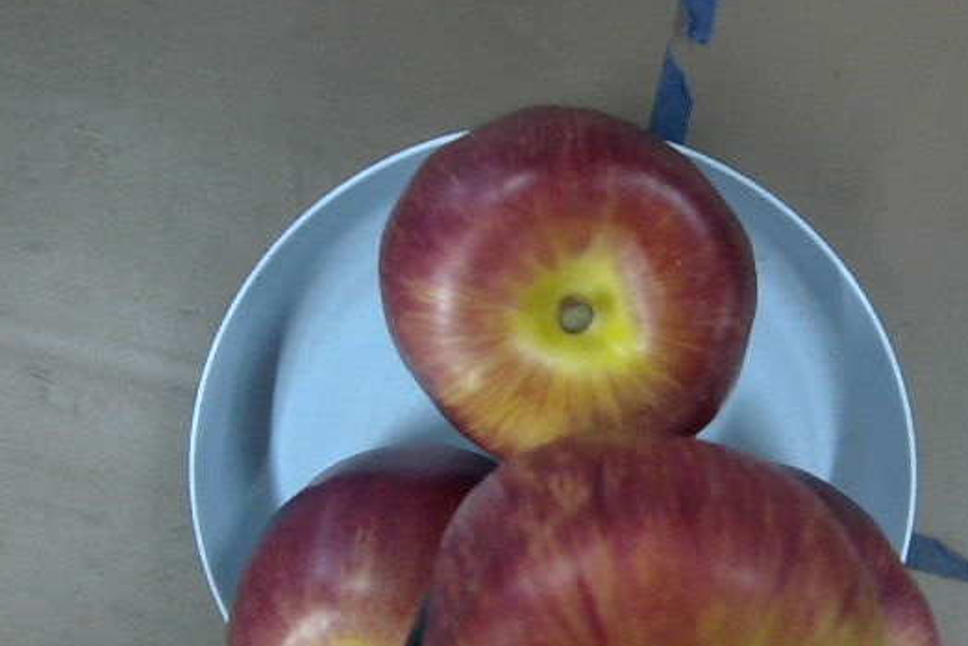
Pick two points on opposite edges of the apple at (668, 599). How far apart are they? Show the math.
Physical size ≈ 6.0 cm
Endpoints: (430, 599), (880, 599)
Apparent size = 880 - 430 = 450 px
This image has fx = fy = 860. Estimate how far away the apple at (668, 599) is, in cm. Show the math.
Distance = focal length · physical size / apparent size = 860 · 6.0 / 450 = 11.5 cm
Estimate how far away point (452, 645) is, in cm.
10.9
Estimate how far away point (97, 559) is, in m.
0.245
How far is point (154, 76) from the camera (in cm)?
22.5
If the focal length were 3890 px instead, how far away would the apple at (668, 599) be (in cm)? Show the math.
Distance = focal length · physical size / apparent size = 3890 · 6.0 / 450 = 51.9 cm
